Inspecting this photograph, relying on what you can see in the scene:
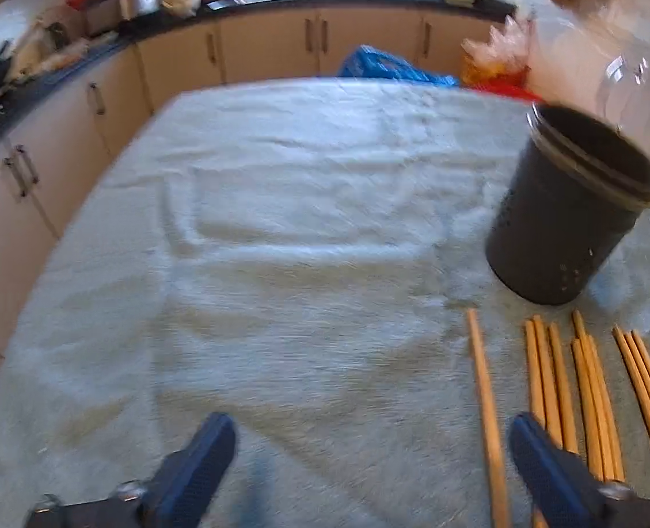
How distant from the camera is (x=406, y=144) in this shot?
312 millimetres

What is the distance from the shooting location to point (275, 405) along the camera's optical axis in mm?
153

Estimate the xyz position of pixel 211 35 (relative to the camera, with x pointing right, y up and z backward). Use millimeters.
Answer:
(-454, 877, -1094)

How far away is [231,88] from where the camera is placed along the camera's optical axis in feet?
1.449

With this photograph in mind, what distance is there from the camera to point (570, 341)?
167mm

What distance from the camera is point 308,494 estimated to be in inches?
4.93

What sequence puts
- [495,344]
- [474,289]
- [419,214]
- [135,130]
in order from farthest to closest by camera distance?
[135,130] → [419,214] → [474,289] → [495,344]

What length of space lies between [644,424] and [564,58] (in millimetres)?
1012

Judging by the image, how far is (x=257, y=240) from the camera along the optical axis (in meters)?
0.229

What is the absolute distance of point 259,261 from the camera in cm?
21.5

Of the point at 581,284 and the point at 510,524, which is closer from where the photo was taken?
the point at 510,524

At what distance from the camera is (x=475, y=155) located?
0.301 meters

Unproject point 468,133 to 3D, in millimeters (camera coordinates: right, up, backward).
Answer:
(145, 143, -334)

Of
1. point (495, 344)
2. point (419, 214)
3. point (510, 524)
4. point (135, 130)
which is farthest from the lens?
point (135, 130)

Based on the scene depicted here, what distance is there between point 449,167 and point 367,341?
186 millimetres

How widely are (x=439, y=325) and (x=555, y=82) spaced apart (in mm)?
1019

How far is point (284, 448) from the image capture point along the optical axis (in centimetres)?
13.9

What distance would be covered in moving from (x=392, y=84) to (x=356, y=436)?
0.436 metres

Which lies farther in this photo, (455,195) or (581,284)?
(455,195)

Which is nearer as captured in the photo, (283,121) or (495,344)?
(495,344)

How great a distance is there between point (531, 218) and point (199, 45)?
1.405 metres

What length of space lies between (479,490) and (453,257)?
0.139 m

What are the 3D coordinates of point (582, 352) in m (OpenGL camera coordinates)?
(0.145, -0.046, -0.157)
